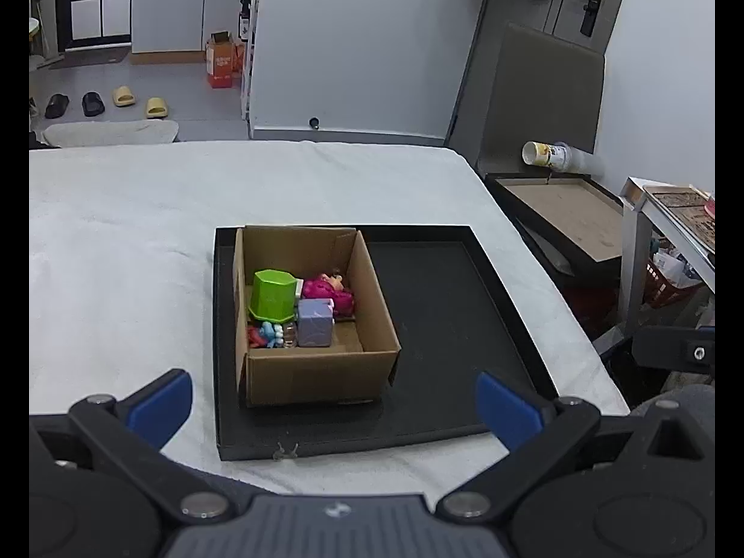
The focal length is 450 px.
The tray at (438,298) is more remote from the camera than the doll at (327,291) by 11 cm.
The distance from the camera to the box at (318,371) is 43 cm.
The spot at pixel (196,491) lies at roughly 6 cm from the camera.
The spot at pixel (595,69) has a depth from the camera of 108 cm.
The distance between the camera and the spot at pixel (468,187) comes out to 94 cm.
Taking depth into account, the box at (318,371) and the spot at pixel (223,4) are 278 cm apart.
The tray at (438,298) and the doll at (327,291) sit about 19 cm from each other.
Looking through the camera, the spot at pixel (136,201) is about 70 cm away.
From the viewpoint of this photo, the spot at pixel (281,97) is 183 cm away.
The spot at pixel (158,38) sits 238 cm from the camera.
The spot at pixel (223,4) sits 235 cm from the camera.
